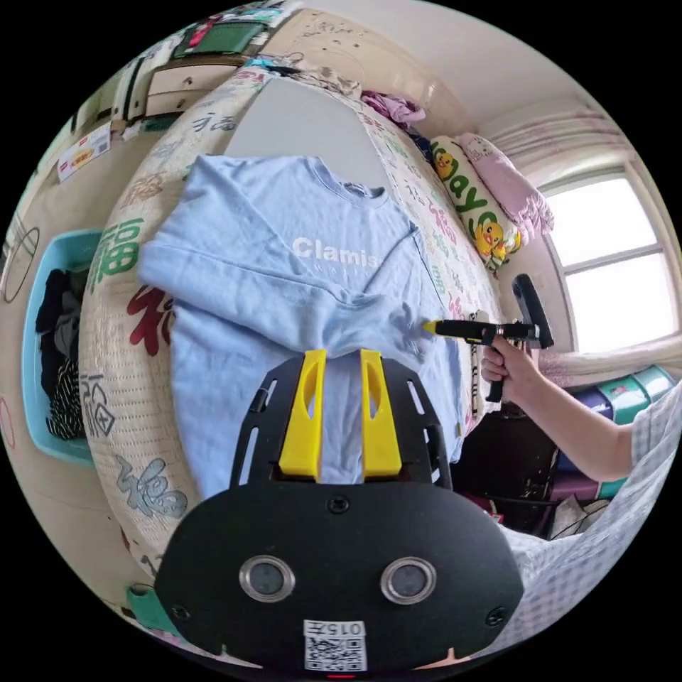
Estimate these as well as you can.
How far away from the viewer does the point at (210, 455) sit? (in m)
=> Around 0.169m.
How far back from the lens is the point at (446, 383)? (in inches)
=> Around 19.5in.
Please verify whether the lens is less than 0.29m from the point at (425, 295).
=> Nope
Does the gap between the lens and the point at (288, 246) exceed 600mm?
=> Nope
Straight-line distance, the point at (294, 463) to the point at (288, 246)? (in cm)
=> Roughly 30.3cm in a straight line.
